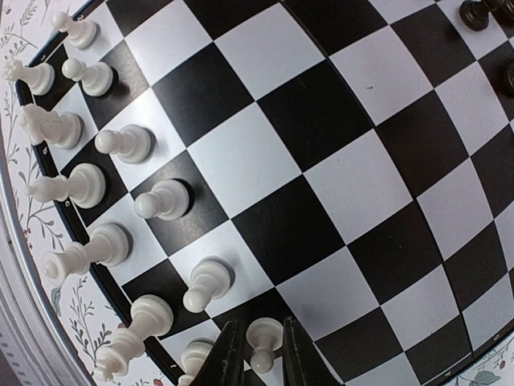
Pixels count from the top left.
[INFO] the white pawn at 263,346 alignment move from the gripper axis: 0.001 m right, 0.005 m down
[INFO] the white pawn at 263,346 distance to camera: 0.092 m
